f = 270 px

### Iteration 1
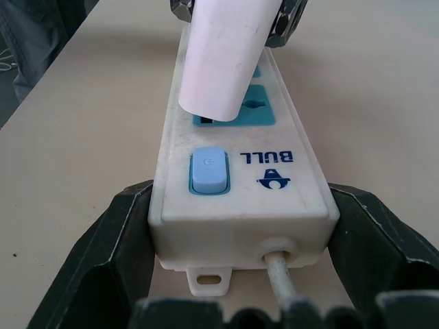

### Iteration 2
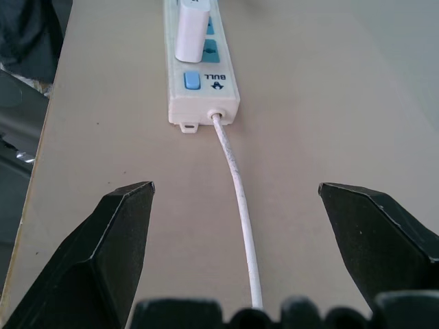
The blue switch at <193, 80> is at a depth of 226 millimetres.
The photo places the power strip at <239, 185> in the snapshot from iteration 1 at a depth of 84 millimetres.
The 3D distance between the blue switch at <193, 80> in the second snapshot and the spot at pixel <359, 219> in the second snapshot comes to 181 millimetres.
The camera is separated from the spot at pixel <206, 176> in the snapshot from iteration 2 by 227 millimetres.
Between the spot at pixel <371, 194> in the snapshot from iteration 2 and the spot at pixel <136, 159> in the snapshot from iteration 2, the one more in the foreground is the spot at pixel <371, 194> in the snapshot from iteration 2.
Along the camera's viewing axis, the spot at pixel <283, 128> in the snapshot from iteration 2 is 277 millimetres out.
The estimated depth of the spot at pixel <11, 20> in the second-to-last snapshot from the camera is 820 millimetres.
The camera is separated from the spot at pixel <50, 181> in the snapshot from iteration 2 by 200 millimetres.
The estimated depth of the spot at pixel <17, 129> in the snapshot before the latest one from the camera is 163 millimetres.
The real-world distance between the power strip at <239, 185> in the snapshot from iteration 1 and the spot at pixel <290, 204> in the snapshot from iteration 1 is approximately 16 millimetres.
